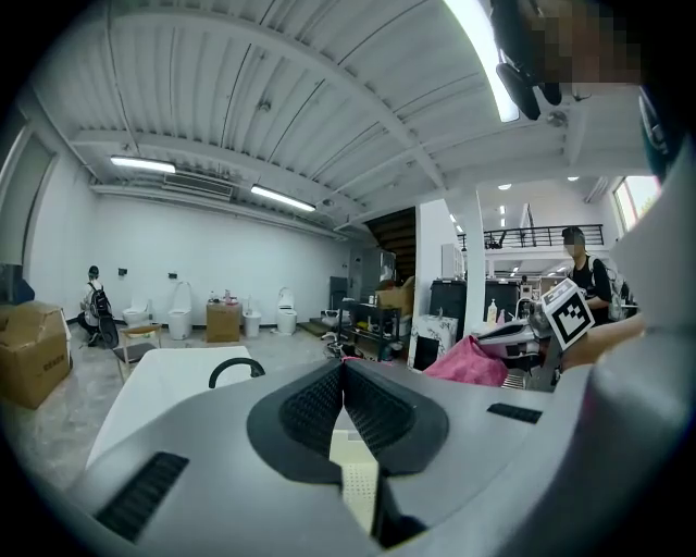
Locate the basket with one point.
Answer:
(353, 467)

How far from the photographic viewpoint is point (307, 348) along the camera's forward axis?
2780 mm

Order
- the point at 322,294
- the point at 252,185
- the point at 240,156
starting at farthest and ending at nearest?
1. the point at 322,294
2. the point at 252,185
3. the point at 240,156

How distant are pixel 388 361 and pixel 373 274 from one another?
1781mm

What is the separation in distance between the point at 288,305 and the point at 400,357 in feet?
9.37

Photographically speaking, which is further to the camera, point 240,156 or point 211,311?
point 211,311

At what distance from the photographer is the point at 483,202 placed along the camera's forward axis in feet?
11.66

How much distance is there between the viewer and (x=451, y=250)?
3318mm

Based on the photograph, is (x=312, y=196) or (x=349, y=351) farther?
(x=312, y=196)

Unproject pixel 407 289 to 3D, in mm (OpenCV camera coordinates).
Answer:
(1043, 226, 2691)

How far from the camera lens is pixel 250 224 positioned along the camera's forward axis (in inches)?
134.77

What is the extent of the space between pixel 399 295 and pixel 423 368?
48.23 inches

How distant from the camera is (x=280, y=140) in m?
1.72

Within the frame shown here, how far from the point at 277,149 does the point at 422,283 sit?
3130 millimetres

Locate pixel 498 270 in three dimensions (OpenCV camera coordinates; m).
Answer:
(7.633, -0.317, 6.458)

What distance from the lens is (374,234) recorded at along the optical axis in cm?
415.2

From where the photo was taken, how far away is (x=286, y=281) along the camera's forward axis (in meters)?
4.04

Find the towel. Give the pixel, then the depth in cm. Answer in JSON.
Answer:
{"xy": [474, 359], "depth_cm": 19.6}

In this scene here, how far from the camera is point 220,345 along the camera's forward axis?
231.3 centimetres
